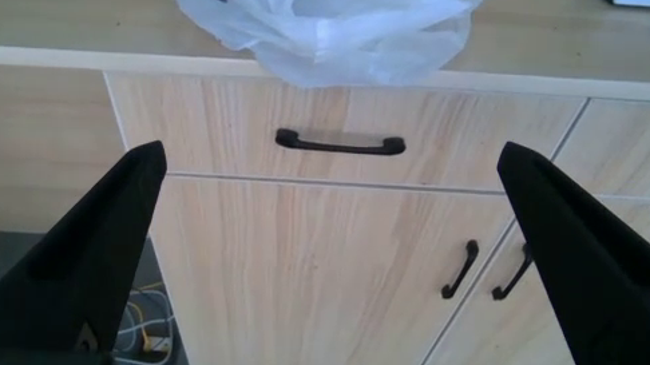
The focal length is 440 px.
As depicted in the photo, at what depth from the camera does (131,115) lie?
16.27 inches

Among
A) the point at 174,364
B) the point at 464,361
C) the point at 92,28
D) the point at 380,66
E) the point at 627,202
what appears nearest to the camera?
the point at 380,66

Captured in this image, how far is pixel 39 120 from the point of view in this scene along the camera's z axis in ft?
3.121

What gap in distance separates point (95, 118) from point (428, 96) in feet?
2.700

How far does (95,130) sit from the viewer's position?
38.46 inches

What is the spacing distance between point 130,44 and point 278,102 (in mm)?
143

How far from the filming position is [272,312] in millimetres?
686

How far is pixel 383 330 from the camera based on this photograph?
2.383 feet

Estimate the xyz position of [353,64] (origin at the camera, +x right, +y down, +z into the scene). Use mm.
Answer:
(21, -89, 334)

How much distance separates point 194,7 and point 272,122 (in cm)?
12.5

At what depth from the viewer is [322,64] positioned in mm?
328

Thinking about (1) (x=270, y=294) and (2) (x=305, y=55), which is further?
(1) (x=270, y=294)

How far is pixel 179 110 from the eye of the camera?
41.0 centimetres

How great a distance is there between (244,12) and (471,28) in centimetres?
24.0

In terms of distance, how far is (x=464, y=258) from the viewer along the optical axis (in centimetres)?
58.8

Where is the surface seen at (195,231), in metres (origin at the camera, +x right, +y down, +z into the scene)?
(-0.164, 0.063, 0.544)

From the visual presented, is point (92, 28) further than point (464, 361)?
No

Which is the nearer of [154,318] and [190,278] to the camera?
[190,278]

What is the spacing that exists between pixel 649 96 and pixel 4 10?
0.620 m

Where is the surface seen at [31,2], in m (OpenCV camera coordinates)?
(-0.301, -0.185, 0.424)

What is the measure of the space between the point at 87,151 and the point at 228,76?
0.807 m

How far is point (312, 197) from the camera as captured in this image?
501 mm

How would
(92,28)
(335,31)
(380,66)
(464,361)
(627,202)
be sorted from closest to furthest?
(335,31), (380,66), (92,28), (627,202), (464,361)
